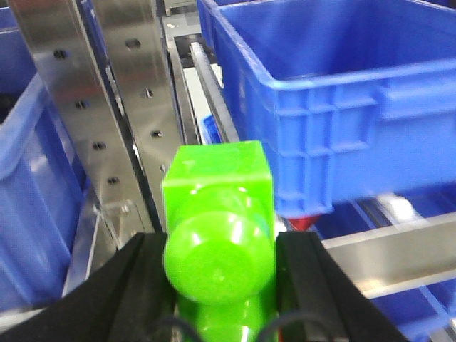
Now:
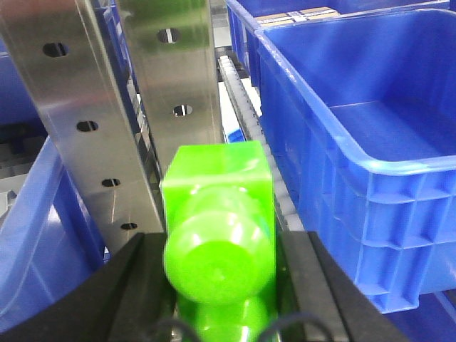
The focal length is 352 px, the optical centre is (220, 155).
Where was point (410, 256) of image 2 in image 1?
[319, 165]
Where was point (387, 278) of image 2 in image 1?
[303, 185]
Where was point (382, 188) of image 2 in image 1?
[286, 104]
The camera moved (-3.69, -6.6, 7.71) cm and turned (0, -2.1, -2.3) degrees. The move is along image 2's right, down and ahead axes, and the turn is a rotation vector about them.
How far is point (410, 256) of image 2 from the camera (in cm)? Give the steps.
Match in image 1: (319, 165)
Lens distortion: small
Corrected for the turn = (319, 165) rotated by (0, 2.1, 2.3) degrees = (333, 169)
Disparity in y = 169 − 256 = -87 px
Pixels from centre = 169 − 155 = 14 px
Depth = (focal length × move down − pixels from centre × move ahead) ÷ disparity = (352 × (-6.6) − 14 × 7.71) ÷ (-87) = (-2323.2 − 107.94) ÷ (-87) = -2431.14 ÷ (-87) = 27.9 cm
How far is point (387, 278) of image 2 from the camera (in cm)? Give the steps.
Match in image 1: (303, 185)
Lens distortion: small
Corrected for the turn = (303, 185) rotated by (0, 2.1, 2.3) degrees = (315, 189)
Disparity in y = 189 − 278 = -89 px
Pixels from centre = 189 − 155 = 34 px
Depth = (focal length × move down − pixels from centre × move ahead) ÷ disparity = (352 × (-6.6) − 34 × 7.71) ÷ (-89) = (-2323.2 − 262.14) ÷ (-89) = -2585.34 ÷ (-89) = 29.0 cm
